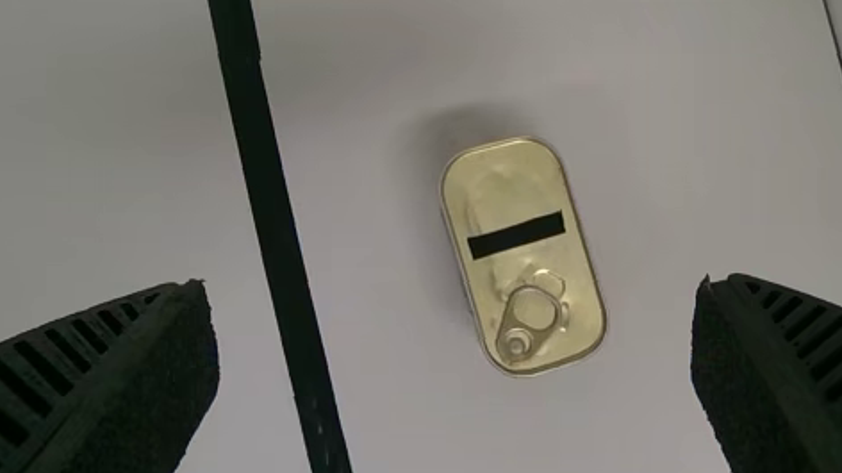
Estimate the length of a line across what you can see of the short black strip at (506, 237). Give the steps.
Physical size ≈ 4.3 cm
Endpoints: (469, 249), (563, 221)
Apparent size = √((563 − 469)² + (249 − 221)²) = 98 px
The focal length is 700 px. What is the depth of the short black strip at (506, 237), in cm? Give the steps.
Depth = focal length × physical size ÷ apparent size = 700 × 4.3 ÷ 98 = 30.7 cm
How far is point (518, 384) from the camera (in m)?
0.34
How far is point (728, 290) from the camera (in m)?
0.11
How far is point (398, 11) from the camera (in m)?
0.35
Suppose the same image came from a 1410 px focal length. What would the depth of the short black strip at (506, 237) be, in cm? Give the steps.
Depth = focal length × physical size ÷ apparent size = 1410 × 4.3 ÷ 98 = 61.9 cm
